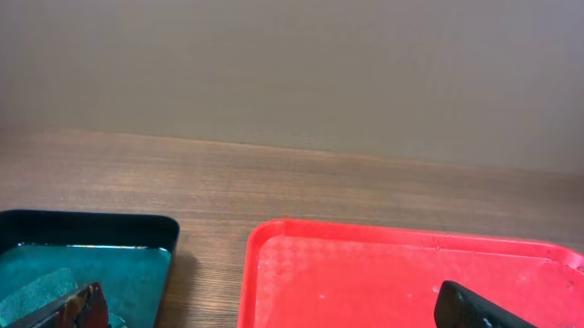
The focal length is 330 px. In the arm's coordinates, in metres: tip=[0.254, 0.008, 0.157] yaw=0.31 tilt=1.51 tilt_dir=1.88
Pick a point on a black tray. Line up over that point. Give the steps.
Black tray: pixel (41, 240)
Going straight down, the gripper lands: below the image
Offset right in the image ≈ -0.225 m
Offset up in the image ≈ 0.197 m
Image right, in the arm's axes = (cos(yaw), sin(yaw)) = (cos(0.31), sin(0.31)) = (0.952, 0.305)
Image up, in the arm's axes = (-sin(yaw), cos(yaw)) = (-0.305, 0.952)
Move = offset right × image right + offset up × image up = -0.225 × (0.952, 0.305) + 0.197 × (-0.305, 0.952) = (-0.274, 0.119) m
Target = tip + move = (0.254, 0.008) + (-0.274, 0.119) = (-0.020, 0.127) m
Distance to move = √((-0.274)² + 0.119²) = 0.299 m
Lined up already (within 0.02 m)? 0.299 ≥ 0.02, so no
